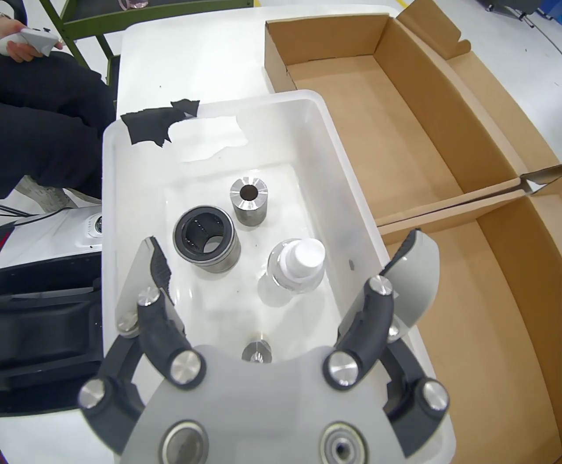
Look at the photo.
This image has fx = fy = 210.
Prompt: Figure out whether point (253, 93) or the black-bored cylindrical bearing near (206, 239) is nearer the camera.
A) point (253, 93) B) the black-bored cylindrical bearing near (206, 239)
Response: B)

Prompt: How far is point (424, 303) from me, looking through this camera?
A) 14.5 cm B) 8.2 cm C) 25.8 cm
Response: B)

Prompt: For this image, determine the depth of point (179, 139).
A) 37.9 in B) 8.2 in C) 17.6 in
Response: B)

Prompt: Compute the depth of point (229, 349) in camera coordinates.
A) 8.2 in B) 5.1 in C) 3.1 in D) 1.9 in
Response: A)

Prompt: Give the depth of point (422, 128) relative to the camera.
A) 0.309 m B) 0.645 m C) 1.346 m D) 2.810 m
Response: A)

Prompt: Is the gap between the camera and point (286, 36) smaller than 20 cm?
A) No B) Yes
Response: A)

